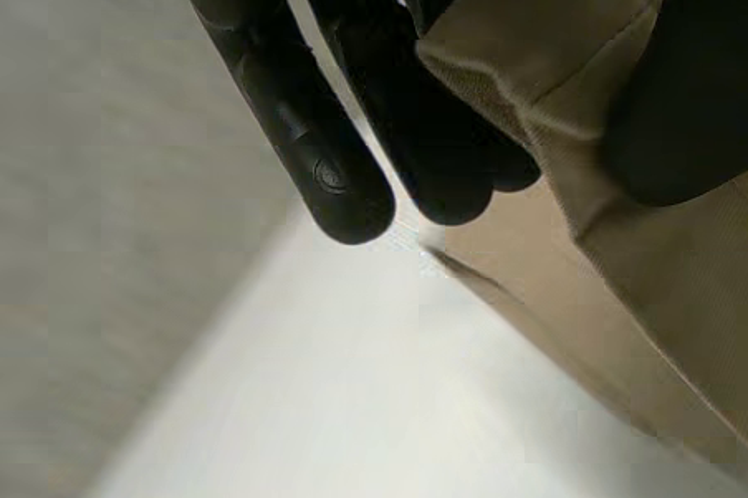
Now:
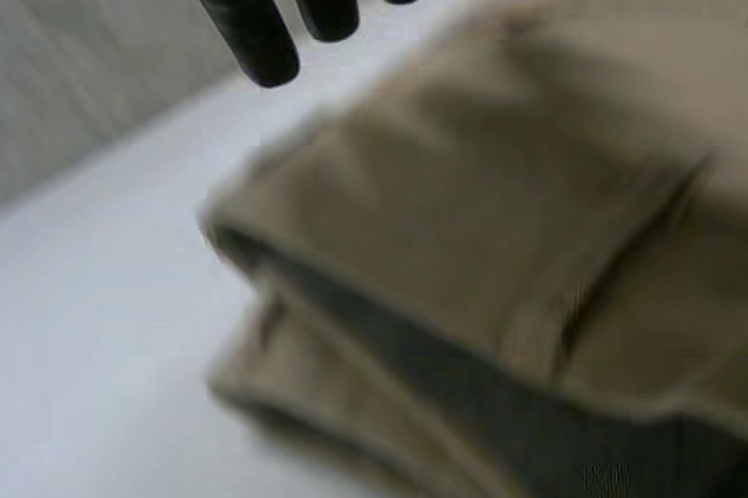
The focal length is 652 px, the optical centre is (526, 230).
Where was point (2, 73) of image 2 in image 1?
[241, 105]
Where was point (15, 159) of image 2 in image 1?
[268, 165]
